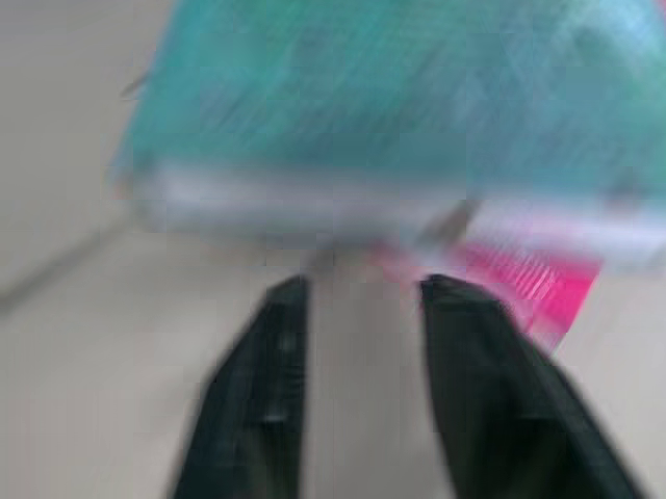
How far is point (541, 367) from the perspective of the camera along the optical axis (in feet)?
0.213

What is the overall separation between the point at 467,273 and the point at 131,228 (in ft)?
0.340

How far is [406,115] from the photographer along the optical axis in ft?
0.393

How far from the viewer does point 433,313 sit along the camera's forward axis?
0.282ft

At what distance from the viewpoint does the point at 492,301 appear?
0.247 ft

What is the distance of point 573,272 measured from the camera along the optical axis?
12.1 centimetres

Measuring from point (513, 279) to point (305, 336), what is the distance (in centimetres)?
7.1

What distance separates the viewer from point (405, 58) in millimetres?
126

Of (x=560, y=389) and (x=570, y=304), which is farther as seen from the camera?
(x=570, y=304)

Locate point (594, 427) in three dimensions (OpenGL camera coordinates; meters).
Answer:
(0.040, -0.026, -0.061)

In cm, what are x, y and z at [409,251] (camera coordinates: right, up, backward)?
(2.5, 0.0, -12.5)

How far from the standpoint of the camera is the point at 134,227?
0.128 metres

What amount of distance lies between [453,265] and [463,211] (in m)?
0.017

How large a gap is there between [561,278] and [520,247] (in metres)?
0.016

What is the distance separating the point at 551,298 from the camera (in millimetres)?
119

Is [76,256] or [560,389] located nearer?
[560,389]

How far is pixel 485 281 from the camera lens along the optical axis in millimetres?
119

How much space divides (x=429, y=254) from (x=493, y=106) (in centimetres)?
4.9

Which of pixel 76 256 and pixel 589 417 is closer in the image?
pixel 589 417

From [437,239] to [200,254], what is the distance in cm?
7.1

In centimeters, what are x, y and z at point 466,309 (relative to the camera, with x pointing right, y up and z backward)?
(2.5, -1.0, -7.4)
